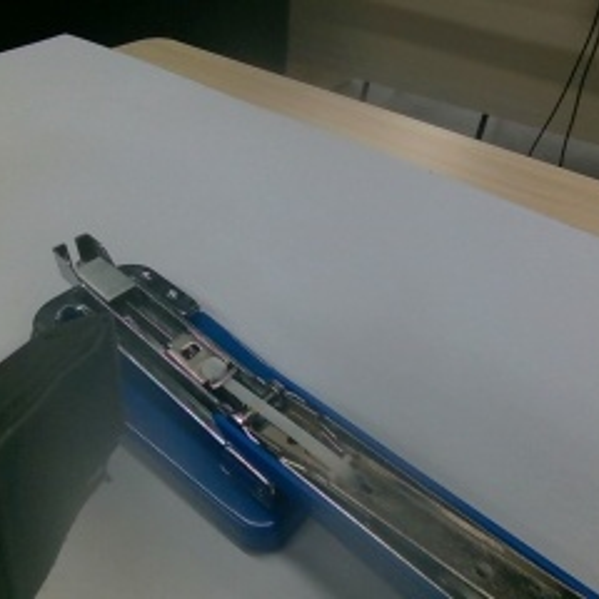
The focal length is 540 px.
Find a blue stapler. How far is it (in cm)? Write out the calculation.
Pixel: (273, 465)
Endpoints: (238, 540), (332, 412)
Span in the image = √((332 - 238)² + (540 - 412)²) = 159 px
Actual span ≈ 4.7 cm
Distance from the camera = focal length × actual span / span in the image = 540 × 4.7 / 159 = 16.0 cm
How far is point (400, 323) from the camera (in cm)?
23.2
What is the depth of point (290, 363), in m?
0.216
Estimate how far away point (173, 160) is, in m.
0.333
